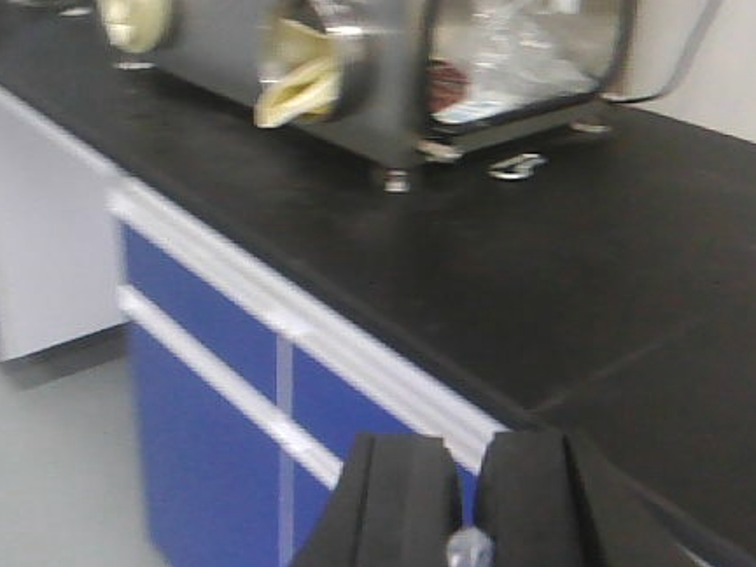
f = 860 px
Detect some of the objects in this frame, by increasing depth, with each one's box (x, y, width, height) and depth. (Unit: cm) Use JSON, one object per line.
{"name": "yellow rubber glove", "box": [256, 21, 85, 107], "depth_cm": 87.8}
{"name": "small metal clamp", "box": [488, 152, 60, 28], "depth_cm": 95.1}

